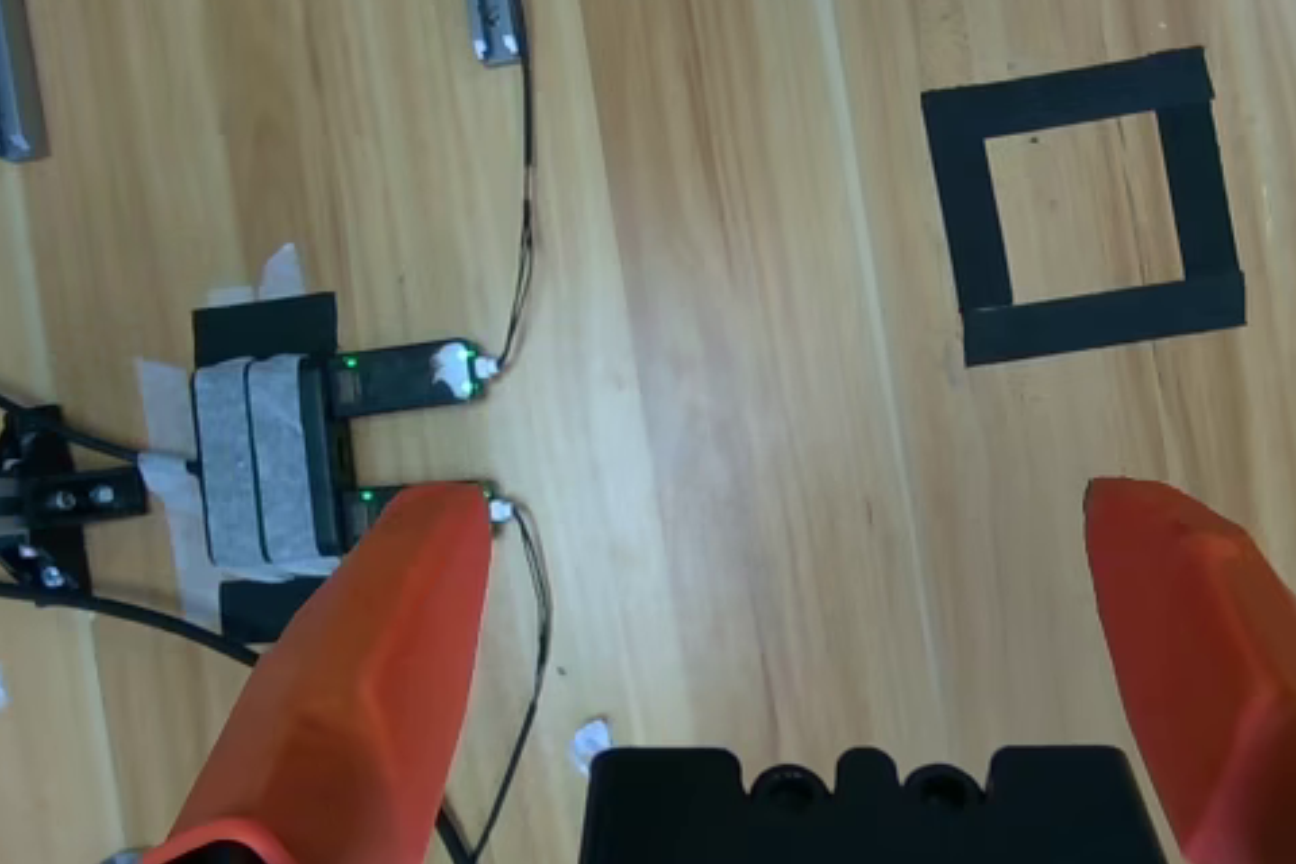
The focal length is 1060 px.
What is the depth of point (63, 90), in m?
0.401
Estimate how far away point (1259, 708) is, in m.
0.104
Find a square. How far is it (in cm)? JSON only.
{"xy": [970, 225], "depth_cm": 38.6}
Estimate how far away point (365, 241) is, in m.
0.396
